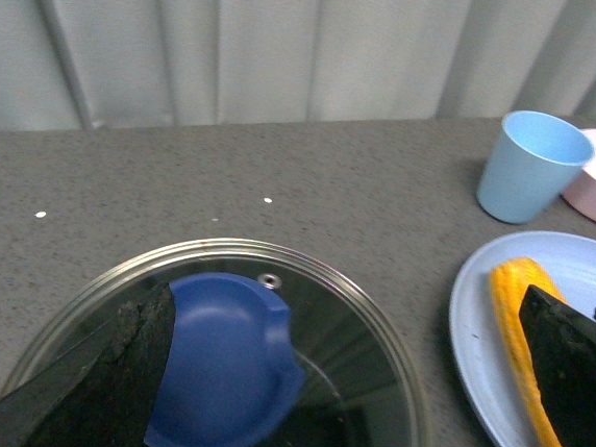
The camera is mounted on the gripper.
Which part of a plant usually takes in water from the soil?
The roots usually take in water from the soil.
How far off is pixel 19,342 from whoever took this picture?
About 10.5 inches
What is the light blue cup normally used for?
It is normally used for holding drinks.
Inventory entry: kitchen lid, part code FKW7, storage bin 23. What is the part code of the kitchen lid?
The part code of the kitchen lid is FKW7.
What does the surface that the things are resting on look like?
It is a flat, dark greyish-brown surface with fine speckles.
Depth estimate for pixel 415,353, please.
About 11.3 inches
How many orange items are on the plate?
There is one orange item on the plate.
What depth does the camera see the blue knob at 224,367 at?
About 5.3 inches
